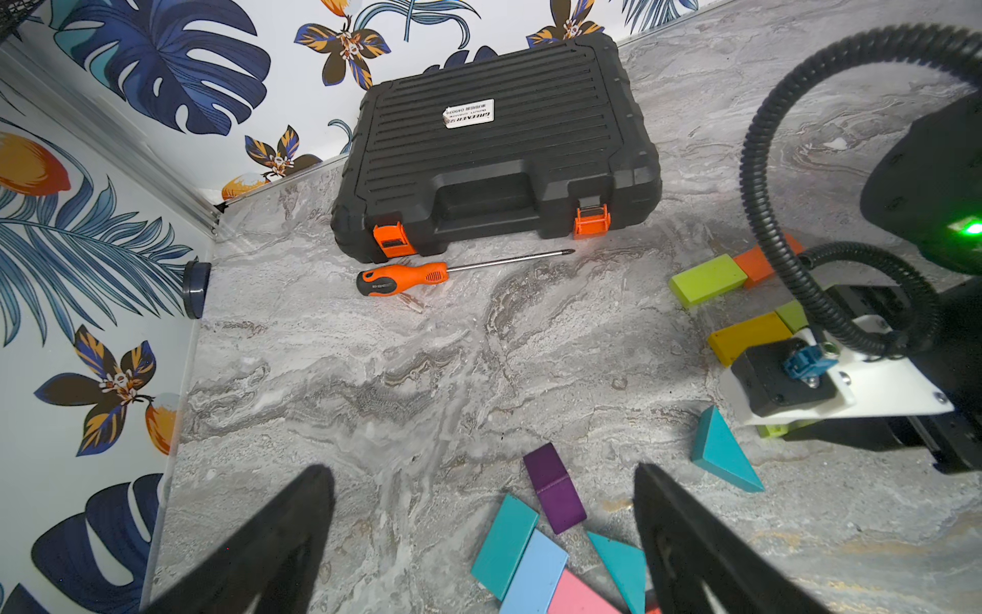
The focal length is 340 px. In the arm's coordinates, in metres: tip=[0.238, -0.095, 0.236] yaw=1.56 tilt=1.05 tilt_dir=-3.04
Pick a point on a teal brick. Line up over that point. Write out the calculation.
Teal brick: pixel (504, 547)
Spot straight below the gripper: (534, 511)
Error right in the image ~ -0.026 m
Error up in the image ~ -0.022 m
Image right, in the arm's axes = (cos(yaw), sin(yaw)) = (cos(1.56), sin(1.56)) = (0.011, 1.000)
Image up, in the arm's axes = (-sin(yaw), cos(yaw)) = (-1.000, 0.011)
Move = error right * image right + error up * image up = -0.026 * (0.011, 1.000) + (-0.022) * (-1.000, 0.011) = (0.022, -0.026) m
Goal = tip + move = (0.238, -0.095) + (0.022, -0.026) = (0.260, -0.121) m
Distance to move = sqrt(0.022**2 + (-0.026)**2) = 0.034 m
Lined up before moving (within 0.02 m)? 0.034 >= 0.02, so no
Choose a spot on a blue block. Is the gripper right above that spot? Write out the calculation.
Blue block: pixel (534, 577)
Spot straight below the gripper: (534, 511)
Error right in the image ~ -0.004 m
Error up in the image ~ -0.039 m
Image right, in the arm's axes = (cos(yaw), sin(yaw)) = (cos(1.56), sin(1.56)) = (0.011, 1.000)
Image up, in the arm's axes = (-sin(yaw), cos(yaw)) = (-1.000, 0.011)
Move = error right * image right + error up * image up = -0.004 * (0.011, 1.000) + (-0.039) * (-1.000, 0.011) = (0.039, -0.004) m
Goal = tip + move = (0.238, -0.095) + (0.039, -0.004) = (0.277, -0.099) m
Distance to move = sqrt(0.039**2 + (-0.004)**2) = 0.039 m
Lined up (within 0.02 m)? 0.039 >= 0.02, so no
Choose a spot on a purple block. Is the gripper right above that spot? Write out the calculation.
Purple block: pixel (555, 489)
Spot straight below the gripper: (534, 511)
Error right in the image ~ 0.018 m
Error up in the image ~ 0.013 m
Image right, in the arm's axes = (cos(yaw), sin(yaw)) = (cos(1.56), sin(1.56)) = (0.011, 1.000)
Image up, in the arm's axes = (-sin(yaw), cos(yaw)) = (-1.000, 0.011)
Move = error right * image right + error up * image up = 0.018 * (0.011, 1.000) + 0.013 * (-1.000, 0.011) = (-0.013, 0.018) m
Goal = tip + move = (0.238, -0.095) + (-0.013, 0.018) = (0.225, -0.077) m
Distance to move = sqrt((-0.013)**2 + 0.018**2) = 0.022 m
Lined up (within 0.02 m)? 0.022 >= 0.02, so no
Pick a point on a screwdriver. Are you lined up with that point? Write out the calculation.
Screwdriver: pixel (404, 279)
Spot straight below the gripper: (534, 511)
Error right in the image ~ -0.134 m
Error up in the image ~ 0.219 m
Image right, in the arm's axes = (cos(yaw), sin(yaw)) = (cos(1.56), sin(1.56)) = (0.011, 1.000)
Image up, in the arm's axes = (-sin(yaw), cos(yaw)) = (-1.000, 0.011)
Move = error right * image right + error up * image up = -0.134 * (0.011, 1.000) + 0.219 * (-1.000, 0.011) = (-0.220, -0.132) m
Goal = tip + move = (0.238, -0.095) + (-0.220, -0.132) = (0.018, -0.227) m
Distance to move = sqrt((-0.220)**2 + (-0.132)**2) = 0.257 m
Lined up (within 0.02 m)? 0.257 >= 0.02, so no
